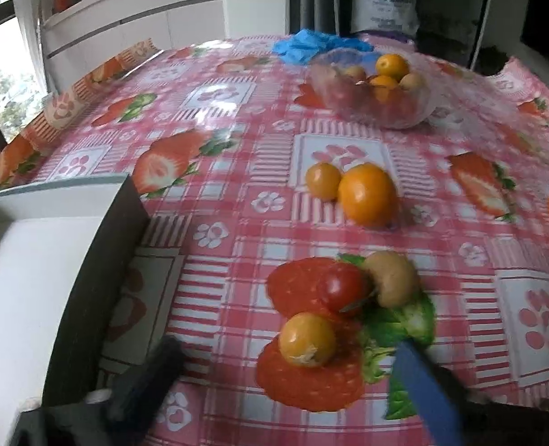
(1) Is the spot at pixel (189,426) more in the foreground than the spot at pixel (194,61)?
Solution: yes
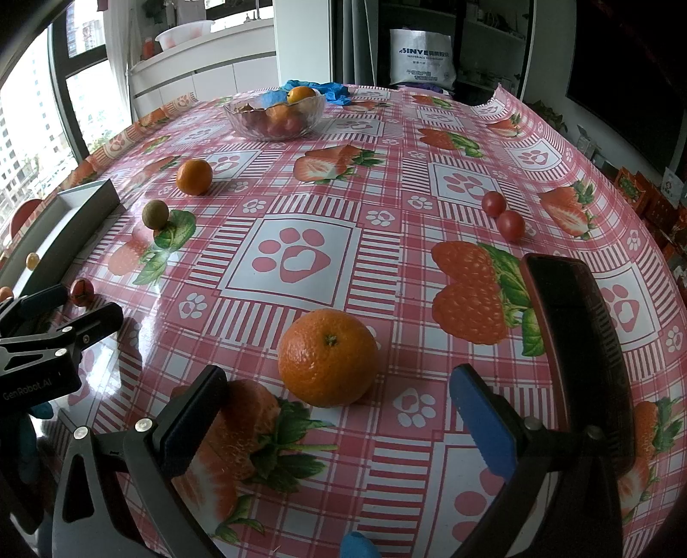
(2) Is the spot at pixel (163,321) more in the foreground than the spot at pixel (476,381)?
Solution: no
